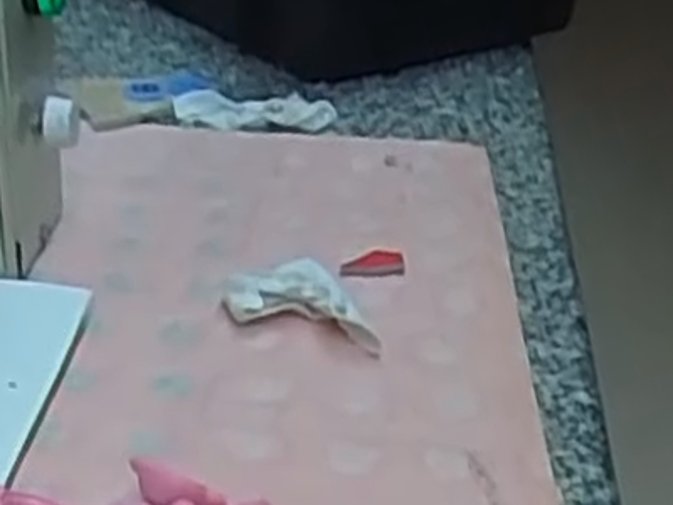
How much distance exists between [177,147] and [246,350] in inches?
10.44

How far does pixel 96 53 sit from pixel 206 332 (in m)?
0.532

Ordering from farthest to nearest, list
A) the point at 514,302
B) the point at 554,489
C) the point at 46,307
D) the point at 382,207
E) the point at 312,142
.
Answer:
the point at 312,142 > the point at 382,207 > the point at 514,302 > the point at 46,307 > the point at 554,489

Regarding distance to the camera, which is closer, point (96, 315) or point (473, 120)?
point (96, 315)

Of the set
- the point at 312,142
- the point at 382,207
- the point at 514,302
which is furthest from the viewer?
the point at 312,142

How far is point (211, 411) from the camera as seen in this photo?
0.518m

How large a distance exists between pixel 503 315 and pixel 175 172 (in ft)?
0.789

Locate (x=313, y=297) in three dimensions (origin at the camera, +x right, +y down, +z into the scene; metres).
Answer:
(-0.011, 0.022, 0.583)

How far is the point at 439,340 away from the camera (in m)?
0.588

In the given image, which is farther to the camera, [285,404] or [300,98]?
[300,98]

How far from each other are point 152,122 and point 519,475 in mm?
446

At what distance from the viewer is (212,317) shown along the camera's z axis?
1.953ft

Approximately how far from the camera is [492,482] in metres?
0.488

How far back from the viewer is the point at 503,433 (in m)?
0.520

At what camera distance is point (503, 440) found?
515 mm

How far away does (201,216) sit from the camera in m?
0.699

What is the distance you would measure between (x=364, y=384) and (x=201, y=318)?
0.318ft

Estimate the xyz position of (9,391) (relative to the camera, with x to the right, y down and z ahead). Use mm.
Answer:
(-142, 60, 514)

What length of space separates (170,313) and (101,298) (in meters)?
0.039

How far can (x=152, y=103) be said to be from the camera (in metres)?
0.856

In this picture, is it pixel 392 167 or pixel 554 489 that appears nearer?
pixel 554 489

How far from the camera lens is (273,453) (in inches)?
19.40

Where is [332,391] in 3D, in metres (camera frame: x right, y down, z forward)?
(-0.002, 0.063, 0.540)
